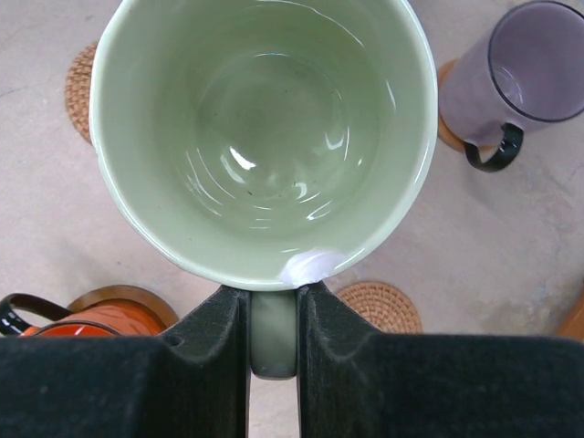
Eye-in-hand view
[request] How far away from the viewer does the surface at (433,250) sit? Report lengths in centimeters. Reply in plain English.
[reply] The depth of the surface at (433,250) is 36.5 cm.
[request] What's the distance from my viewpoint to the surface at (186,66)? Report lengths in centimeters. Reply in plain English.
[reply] Looking through the camera, the surface at (186,66) is about 13.2 cm away.
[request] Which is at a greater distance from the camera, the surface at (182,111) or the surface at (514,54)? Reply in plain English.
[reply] Between the surface at (182,111) and the surface at (514,54), the one lying at greater depth is the surface at (514,54).
